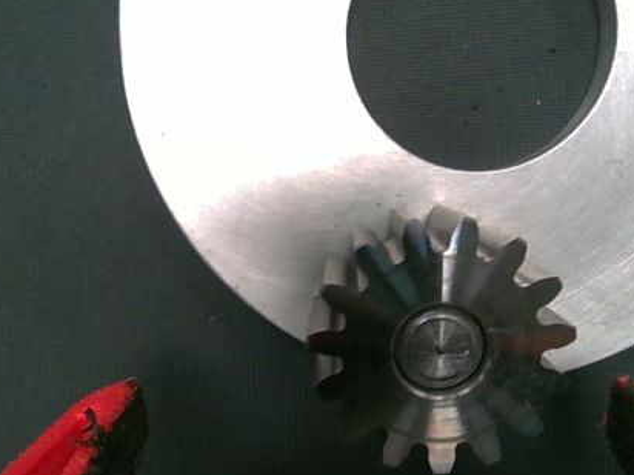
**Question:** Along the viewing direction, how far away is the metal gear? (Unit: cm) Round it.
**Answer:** about 9 cm

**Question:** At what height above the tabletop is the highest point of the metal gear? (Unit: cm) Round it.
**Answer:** about 4 cm

